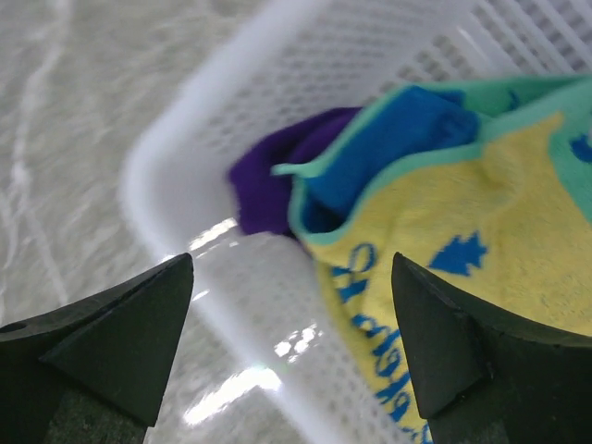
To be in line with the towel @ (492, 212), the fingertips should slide 117 millimeters right.
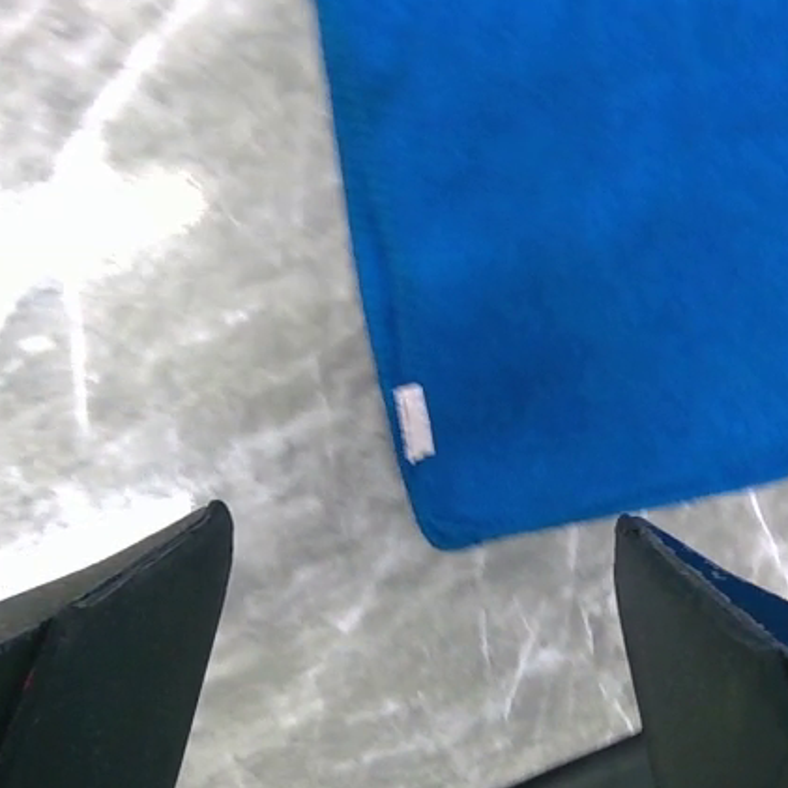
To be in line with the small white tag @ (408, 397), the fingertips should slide 9 millimeters left.
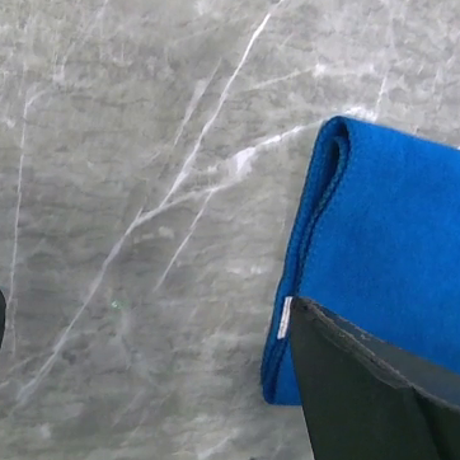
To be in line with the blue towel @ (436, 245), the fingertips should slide 178 millimeters right.
